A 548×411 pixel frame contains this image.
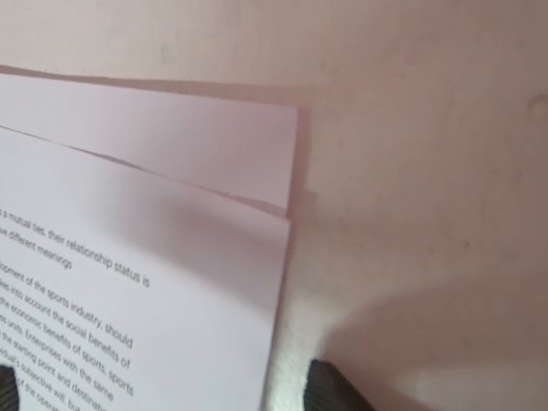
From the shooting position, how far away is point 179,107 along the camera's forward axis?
0.349ft

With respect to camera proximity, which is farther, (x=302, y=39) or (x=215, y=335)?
(x=215, y=335)

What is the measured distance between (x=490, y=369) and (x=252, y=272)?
0.05 m

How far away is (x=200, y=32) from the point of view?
0.10 m

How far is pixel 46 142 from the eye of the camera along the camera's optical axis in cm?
12.4

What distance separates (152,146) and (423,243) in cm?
6.6

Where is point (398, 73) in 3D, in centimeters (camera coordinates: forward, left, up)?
(9.0, -2.3, 2.5)

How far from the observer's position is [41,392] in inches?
5.63

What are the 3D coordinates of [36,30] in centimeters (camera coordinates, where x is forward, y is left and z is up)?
(11.8, 7.6, 5.3)

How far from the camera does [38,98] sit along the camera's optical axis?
12.2cm

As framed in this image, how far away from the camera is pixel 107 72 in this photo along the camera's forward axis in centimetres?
11.2

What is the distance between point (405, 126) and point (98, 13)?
85 millimetres

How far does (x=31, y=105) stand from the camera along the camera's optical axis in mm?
123

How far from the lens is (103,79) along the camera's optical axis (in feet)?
0.37

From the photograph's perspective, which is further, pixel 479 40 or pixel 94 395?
pixel 94 395

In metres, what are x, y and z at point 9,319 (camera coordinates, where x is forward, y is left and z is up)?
(0.143, 0.098, -0.041)

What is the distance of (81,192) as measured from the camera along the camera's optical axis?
12.2 cm

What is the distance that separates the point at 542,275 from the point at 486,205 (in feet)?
0.04

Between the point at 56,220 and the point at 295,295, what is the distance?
0.08 metres
